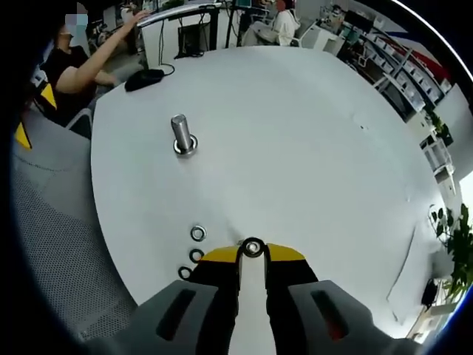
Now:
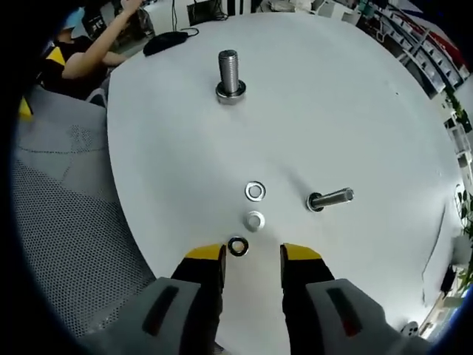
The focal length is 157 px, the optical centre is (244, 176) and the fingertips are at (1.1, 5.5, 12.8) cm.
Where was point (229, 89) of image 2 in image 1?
[183, 146]
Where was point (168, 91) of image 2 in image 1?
[139, 137]
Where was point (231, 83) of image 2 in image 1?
[184, 142]
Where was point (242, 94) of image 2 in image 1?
[195, 149]
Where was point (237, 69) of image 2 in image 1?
[189, 130]
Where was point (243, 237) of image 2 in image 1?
[189, 267]
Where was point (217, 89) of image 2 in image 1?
[174, 144]
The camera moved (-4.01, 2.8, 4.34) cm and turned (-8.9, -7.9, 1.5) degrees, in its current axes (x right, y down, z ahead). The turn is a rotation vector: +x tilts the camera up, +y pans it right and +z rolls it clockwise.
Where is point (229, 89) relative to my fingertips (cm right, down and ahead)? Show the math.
Same point in image 1: (183, 146)
Lens distortion: too large to triangulate
Depth by eye ≈ 15.6 cm
Right of the camera ≈ -1.7 cm
Down from the camera ≈ -9.8 cm
Offset = (right, down, depth) - fingertips = (-1.7, -9.8, 15.6) - (1.1, 5.5, 12.8) = (-2.8, -15.3, 2.8) cm
Would the fingertips close on that exact spot? no
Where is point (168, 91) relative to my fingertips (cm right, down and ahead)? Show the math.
Same point in image 1: (139, 137)
Lens distortion: too large to triangulate
Depth by eye ≈ 18.6 cm
Right of the camera ≈ -11.2 cm
Down from the camera ≈ -12.6 cm
Offset = (right, down, depth) - fingertips = (-11.2, -12.6, 18.6) - (1.1, 5.5, 12.8) = (-12.3, -18.1, 5.8) cm
Would the fingertips close on that exact spot? no
